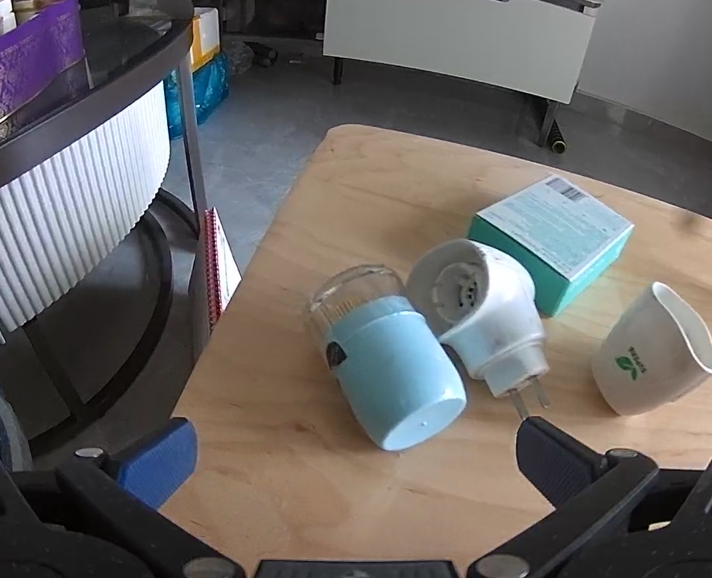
Prompt: How much distance separates the camera from the wooden table located at (294, 474)? In centimeters, please.
Response: Around 19.1 cm.

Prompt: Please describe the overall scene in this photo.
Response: Several household items sit on a light wooden table in an indoor room, with the gripper reaching in from the bottom edge. Behind the table are a grey floor, a white piece of furniture on dark legs, and a dark round-edged table with a white ribbed base on the left.

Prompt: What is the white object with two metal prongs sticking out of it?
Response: It looks like a plug-in electrical device with a round socket on its other end.

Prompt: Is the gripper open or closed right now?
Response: It is open.

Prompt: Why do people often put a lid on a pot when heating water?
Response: A lid keeps the heat in, so the water boils sooner.

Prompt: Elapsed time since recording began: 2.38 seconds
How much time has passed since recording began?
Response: 2.38 seconds have passed since recording began.

